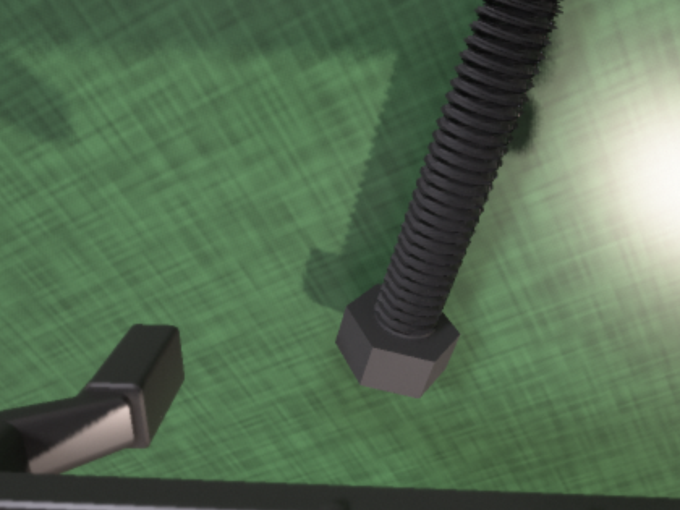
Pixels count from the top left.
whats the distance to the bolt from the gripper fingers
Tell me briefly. Something like 4.7 centimeters.
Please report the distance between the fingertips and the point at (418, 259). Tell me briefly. That's about 3.9 centimeters.
